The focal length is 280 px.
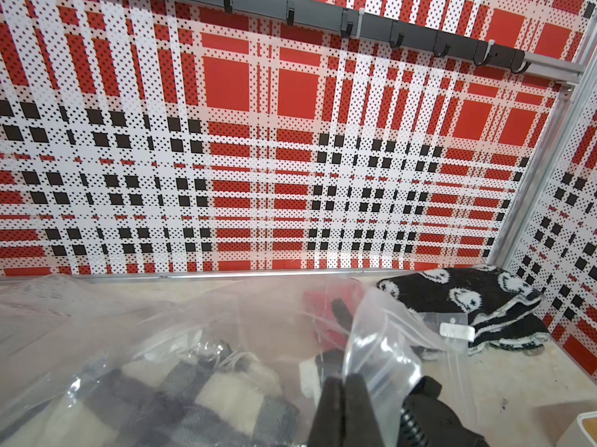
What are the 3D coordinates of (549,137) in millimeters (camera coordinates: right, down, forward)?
(562, -181, 562)

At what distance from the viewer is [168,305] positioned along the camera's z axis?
21.25 inches

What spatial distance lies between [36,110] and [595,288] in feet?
3.33

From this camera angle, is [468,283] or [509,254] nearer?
[468,283]

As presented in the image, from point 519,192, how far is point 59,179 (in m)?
0.95

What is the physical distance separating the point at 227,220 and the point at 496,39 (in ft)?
2.01

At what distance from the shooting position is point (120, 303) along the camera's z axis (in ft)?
1.78

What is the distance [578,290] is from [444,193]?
33.6 cm

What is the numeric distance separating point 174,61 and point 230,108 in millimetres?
97

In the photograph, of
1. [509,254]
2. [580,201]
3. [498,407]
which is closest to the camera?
[498,407]

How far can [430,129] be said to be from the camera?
1.835 feet

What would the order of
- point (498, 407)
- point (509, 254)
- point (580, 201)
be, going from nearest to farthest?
point (498, 407), point (580, 201), point (509, 254)

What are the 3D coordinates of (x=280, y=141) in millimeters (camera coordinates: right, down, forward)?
(-30, -144, 551)

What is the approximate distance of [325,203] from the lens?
0.62 metres

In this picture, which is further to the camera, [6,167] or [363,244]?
[363,244]

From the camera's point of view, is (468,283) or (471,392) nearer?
(471,392)

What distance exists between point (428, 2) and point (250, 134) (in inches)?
14.43

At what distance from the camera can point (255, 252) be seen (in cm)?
66.7

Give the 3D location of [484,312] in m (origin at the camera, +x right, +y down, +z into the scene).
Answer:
(0.338, 0.152, 0.467)

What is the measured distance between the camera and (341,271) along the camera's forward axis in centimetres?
69.2

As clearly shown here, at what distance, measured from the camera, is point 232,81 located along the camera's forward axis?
1.621ft

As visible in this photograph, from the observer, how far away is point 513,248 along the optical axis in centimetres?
67.3

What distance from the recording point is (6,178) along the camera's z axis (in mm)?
537
